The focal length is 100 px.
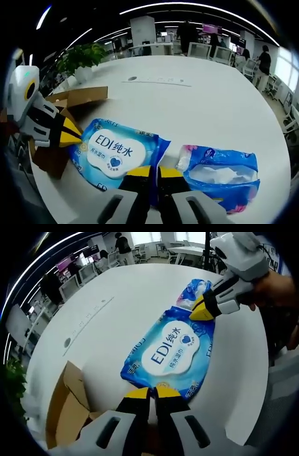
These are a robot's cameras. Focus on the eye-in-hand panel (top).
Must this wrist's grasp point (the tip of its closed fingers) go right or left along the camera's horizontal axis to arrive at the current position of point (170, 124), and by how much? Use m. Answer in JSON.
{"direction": "right", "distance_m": 0.024}

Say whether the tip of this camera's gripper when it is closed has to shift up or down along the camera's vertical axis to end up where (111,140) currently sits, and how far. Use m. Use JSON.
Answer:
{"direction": "up", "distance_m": 0.021}

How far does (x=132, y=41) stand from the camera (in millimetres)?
4018

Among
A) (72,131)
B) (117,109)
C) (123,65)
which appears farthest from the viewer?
(123,65)

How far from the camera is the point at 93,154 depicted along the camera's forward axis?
0.133 metres

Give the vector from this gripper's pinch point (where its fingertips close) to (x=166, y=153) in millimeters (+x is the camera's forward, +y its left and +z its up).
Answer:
(36, -9, -4)

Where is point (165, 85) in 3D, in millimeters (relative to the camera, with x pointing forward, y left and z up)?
(332, -40, 121)

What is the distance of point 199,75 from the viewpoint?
0.390m

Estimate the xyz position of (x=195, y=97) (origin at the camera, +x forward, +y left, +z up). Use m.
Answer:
(0.269, -0.124, 0.066)

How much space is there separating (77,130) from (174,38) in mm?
6011

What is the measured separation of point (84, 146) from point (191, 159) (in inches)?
6.93

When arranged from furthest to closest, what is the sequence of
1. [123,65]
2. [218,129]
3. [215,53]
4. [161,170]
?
1. [215,53]
2. [123,65]
3. [218,129]
4. [161,170]

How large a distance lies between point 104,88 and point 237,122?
38.9cm

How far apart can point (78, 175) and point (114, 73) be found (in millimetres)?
559

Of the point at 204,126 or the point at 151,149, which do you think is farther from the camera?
the point at 204,126

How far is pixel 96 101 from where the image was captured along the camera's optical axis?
1.025 feet

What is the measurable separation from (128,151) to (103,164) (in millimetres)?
46

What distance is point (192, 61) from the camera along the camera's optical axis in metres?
0.574

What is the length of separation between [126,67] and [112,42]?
5.817 metres

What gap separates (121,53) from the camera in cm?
404.4

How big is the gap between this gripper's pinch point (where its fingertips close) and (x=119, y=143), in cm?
7.0

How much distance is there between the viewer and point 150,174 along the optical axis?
0.288 ft

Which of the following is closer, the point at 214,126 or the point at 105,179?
the point at 105,179

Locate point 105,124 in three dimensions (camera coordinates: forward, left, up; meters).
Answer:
(0.175, 0.094, -0.010)

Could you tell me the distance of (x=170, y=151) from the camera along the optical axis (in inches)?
6.51

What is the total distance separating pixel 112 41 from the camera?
13.021 feet
